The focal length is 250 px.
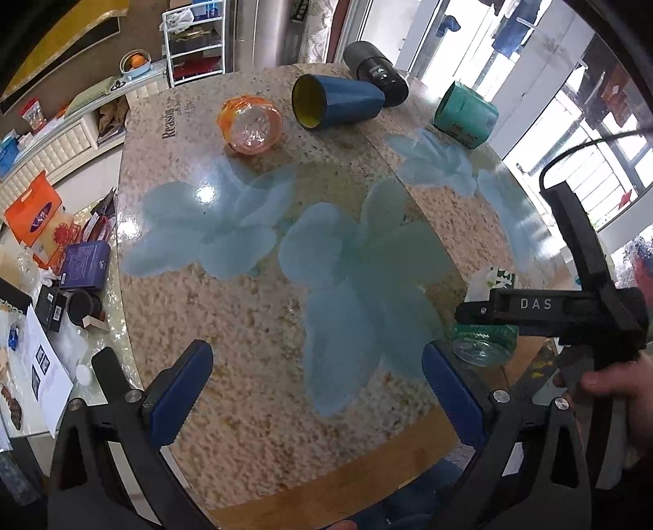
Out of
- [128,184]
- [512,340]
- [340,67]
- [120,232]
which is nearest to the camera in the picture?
[512,340]

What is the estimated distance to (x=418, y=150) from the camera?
1.046ft

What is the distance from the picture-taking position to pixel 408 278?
231mm

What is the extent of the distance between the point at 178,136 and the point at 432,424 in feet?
1.427

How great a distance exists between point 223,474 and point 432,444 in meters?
0.182

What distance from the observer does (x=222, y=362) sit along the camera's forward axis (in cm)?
17.5

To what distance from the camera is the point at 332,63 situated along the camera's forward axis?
16.02 inches

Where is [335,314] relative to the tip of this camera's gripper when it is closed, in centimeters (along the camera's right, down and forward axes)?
(1.2, 0.2, 7.5)

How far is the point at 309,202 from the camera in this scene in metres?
0.244

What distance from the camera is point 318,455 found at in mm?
158

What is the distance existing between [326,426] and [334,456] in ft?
0.094

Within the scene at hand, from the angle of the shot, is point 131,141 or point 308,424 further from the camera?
point 131,141

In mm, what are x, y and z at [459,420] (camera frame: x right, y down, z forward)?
(48, 52, 66)

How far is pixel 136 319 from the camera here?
0.560ft

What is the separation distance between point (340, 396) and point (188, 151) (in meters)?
0.308

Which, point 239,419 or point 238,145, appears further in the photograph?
point 238,145

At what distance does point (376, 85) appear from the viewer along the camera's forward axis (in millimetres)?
311

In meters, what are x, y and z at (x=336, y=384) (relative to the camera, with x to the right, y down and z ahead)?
(0.012, 0.090, 0.184)

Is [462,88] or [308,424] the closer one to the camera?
[308,424]

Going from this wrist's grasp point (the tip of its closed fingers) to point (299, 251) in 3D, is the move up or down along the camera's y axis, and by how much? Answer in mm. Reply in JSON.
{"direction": "up", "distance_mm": 52}

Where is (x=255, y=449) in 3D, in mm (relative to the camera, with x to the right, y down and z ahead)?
(-51, 137, 152)

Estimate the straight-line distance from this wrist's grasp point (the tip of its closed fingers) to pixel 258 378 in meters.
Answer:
0.081

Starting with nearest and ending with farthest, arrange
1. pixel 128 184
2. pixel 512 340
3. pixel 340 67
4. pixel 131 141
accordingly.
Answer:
1. pixel 512 340
2. pixel 128 184
3. pixel 131 141
4. pixel 340 67

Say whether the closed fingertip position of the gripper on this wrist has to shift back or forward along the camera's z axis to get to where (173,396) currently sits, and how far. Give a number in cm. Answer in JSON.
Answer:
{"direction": "back", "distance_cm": 6.1}

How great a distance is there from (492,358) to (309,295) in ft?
0.544

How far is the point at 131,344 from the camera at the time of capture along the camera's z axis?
0.531 ft

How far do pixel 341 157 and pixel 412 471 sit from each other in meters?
0.345
